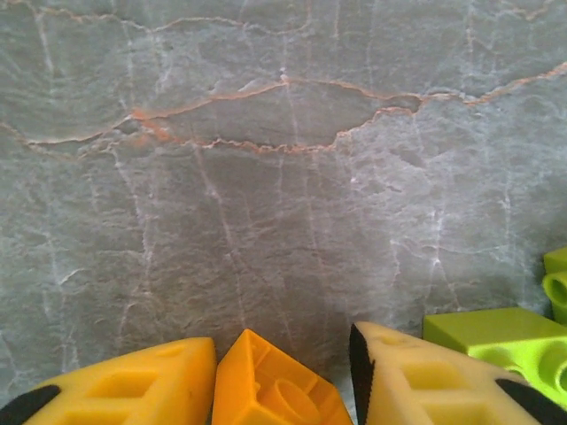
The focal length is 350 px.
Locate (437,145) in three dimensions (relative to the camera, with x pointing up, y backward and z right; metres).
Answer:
(0.019, -0.095, 0.043)

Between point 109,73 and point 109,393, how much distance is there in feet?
0.224

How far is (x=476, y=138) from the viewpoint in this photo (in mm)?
96

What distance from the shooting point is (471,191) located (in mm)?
98

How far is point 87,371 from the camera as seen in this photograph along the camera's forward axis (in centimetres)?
6.8

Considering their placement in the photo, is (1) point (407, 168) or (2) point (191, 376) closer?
(2) point (191, 376)

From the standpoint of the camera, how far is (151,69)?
8.2 centimetres

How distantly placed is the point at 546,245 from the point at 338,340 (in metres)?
0.069

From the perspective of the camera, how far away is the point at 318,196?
0.300 ft

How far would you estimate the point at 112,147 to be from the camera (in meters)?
0.083

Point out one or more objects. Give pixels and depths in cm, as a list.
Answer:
- green neighbour (496, 341): 8.3 cm
- small orange brick (266, 394): 7.2 cm

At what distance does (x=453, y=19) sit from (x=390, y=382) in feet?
0.300

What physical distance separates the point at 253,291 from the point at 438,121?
6.8cm

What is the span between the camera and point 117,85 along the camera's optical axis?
0.081 meters

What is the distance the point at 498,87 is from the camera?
0.315 ft

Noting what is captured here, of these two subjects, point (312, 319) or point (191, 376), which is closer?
point (191, 376)

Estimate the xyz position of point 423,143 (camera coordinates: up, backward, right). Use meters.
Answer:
(0.019, -0.094, 0.039)
